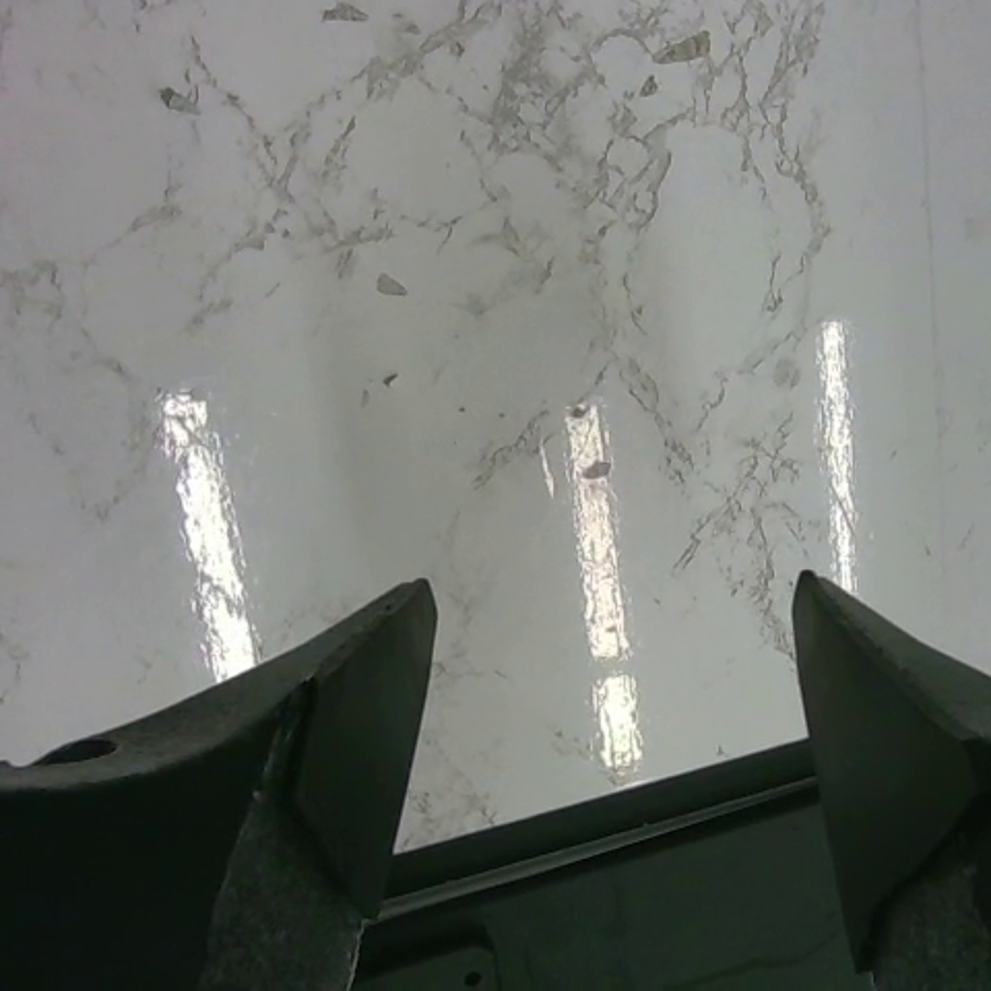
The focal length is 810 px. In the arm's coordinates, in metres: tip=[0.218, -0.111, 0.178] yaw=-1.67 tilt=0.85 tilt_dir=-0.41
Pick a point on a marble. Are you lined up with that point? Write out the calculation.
Marble: pixel (599, 318)
Where the gripper would land if lowered vertically: (470, 513)
Offset right in the picture ≈ 0.051 m
Offset up in the picture ≈ 0.074 m
Picture right, in the arm's axes = (cos(yaw), sin(yaw)) = (cos(-1.67), sin(-1.67)) = (-0.099, -0.995)
Picture up, in the arm's axes = (-sin(yaw), cos(yaw)) = (0.995, -0.099)
Move = offset right × picture right + offset up × picture up = 0.051 × (-0.099, -0.995) + 0.074 × (0.995, -0.099) = (0.069, -0.058) m
Goal = tip + move = (0.218, -0.111) + (0.069, -0.058) = (0.287, -0.169) m
Distance to move = √(0.069² + (-0.058)²) = 0.090 m
Lined up (within 0.02 m)? 0.090 ≥ 0.02, so no
